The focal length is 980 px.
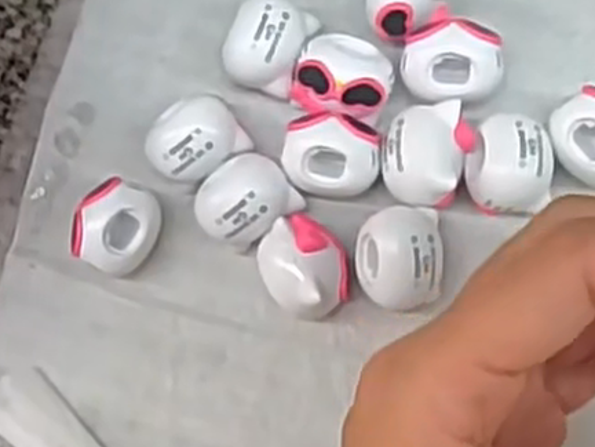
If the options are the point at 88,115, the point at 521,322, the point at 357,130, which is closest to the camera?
the point at 521,322

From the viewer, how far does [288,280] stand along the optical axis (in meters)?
0.245

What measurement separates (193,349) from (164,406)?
0.017 metres

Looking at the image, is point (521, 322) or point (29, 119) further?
point (29, 119)

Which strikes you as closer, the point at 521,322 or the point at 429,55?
the point at 521,322

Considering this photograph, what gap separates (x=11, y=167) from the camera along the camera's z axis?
28.0 centimetres

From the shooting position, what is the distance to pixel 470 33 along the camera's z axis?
0.825 feet

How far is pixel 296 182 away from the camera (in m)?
0.255

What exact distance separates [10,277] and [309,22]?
10.9 cm

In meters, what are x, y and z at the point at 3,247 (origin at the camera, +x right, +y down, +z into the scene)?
(-0.084, 0.007, 0.275)

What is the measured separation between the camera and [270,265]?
0.819ft

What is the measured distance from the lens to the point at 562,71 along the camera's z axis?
0.869 ft

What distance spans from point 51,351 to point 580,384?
14.0 cm

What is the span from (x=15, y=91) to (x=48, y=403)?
0.093 meters

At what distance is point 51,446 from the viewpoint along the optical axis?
0.832 feet

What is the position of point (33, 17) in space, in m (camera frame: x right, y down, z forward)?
(-0.079, -0.062, 0.290)

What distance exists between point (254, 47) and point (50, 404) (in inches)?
4.32

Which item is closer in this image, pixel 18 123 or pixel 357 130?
pixel 357 130

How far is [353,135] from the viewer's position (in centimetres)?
24.9

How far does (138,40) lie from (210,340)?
9.0 centimetres

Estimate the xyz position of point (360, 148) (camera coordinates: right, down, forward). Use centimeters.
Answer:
(1.6, -1.9, 24.9)

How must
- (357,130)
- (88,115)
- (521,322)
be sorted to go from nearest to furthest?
(521,322) → (357,130) → (88,115)

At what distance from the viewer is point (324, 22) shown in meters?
0.274
